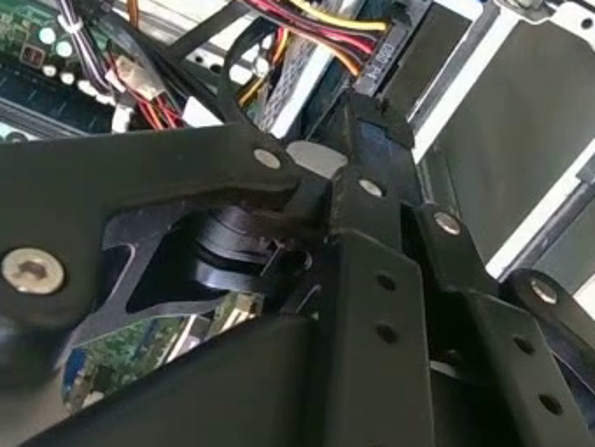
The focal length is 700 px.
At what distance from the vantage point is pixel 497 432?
0.274 ft

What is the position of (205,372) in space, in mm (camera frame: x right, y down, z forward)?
(-10, 16, 75)

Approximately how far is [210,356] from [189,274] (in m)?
0.03

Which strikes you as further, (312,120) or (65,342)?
(312,120)

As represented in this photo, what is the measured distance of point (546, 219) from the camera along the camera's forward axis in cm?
20.6

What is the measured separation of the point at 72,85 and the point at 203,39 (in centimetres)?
7.9

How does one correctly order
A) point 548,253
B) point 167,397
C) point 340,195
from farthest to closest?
1. point 548,253
2. point 340,195
3. point 167,397

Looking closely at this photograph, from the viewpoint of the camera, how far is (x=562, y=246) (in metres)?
0.20

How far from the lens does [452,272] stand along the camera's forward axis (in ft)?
0.38

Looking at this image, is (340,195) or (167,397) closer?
(167,397)

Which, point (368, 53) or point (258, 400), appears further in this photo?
point (368, 53)

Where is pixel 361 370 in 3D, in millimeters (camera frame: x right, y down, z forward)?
(7, 15, 75)

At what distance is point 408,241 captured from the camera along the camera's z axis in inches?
5.00

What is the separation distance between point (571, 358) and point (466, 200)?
202mm

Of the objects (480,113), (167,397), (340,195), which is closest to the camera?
(167,397)

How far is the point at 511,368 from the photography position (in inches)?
3.46

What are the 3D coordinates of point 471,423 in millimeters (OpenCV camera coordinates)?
(21, 24, 86)

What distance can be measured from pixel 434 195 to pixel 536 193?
78mm

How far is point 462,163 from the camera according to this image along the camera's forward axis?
1.058ft

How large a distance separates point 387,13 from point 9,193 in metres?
0.13

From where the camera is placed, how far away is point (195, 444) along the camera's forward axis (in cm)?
6.7

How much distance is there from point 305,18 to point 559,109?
4.40 inches

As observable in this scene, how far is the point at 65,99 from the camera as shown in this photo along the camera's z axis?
343 millimetres
